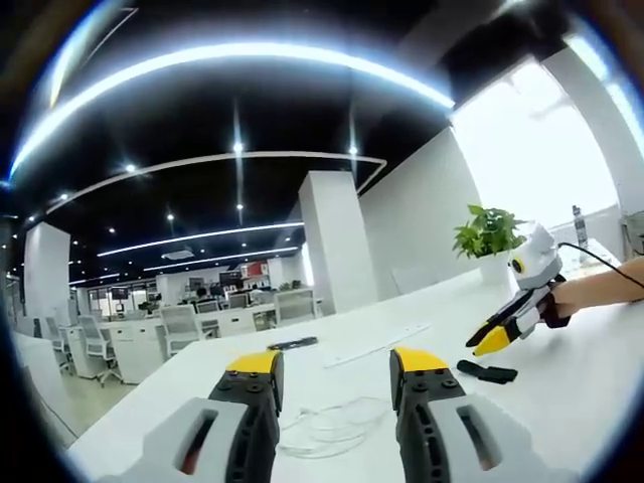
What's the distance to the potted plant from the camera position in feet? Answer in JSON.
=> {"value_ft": 2.3}
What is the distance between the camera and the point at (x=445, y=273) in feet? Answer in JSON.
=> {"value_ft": 8.0}
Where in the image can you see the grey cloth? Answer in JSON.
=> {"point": null}
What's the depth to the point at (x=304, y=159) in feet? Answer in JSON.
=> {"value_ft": 9.4}
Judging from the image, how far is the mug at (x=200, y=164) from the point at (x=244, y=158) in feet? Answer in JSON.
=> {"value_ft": null}
